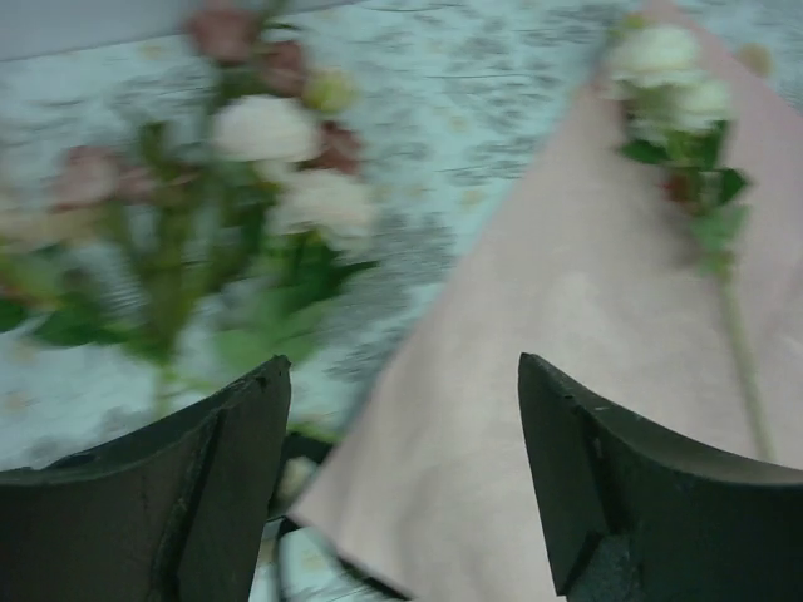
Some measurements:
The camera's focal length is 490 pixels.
- forward end effector travel left to the paper @ [581, 279]: 20 centimetres
- the paper @ [581, 279] left/right of gripper: Right
